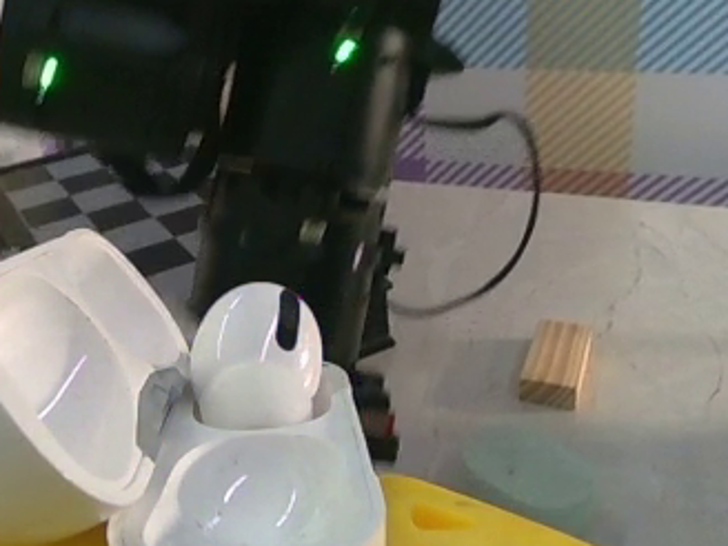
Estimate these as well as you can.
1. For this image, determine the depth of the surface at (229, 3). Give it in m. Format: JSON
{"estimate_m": 0.240}
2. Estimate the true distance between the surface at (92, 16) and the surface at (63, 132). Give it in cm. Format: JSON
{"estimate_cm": 3.5}
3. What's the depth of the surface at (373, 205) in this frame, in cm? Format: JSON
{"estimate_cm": 27.0}
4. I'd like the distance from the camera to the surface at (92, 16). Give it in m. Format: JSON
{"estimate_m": 0.228}
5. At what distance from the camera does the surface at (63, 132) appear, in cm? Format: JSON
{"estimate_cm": 24.2}
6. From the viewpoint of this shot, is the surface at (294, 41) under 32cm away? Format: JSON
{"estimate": true}
